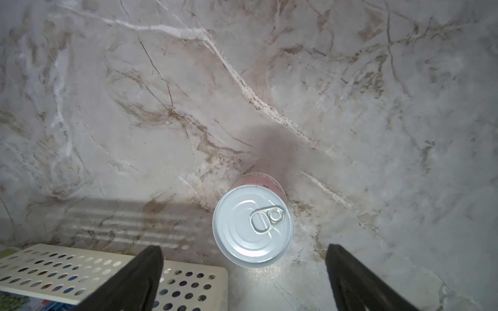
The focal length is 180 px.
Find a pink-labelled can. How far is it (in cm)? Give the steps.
Position in the image: (251, 217)
Edge pixels: (213, 231), (288, 211)
Apparent size = sqrt((288 - 213)^2 + (231 - 211)^2) = 78 px
Real size: about 7.4 cm
Distance from the camera = focal length * real size / apparent size = 180 * 7.4 / 78 = 17.1 cm
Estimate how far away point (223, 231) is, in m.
0.167
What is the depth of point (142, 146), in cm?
23.9
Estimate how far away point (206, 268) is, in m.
0.227
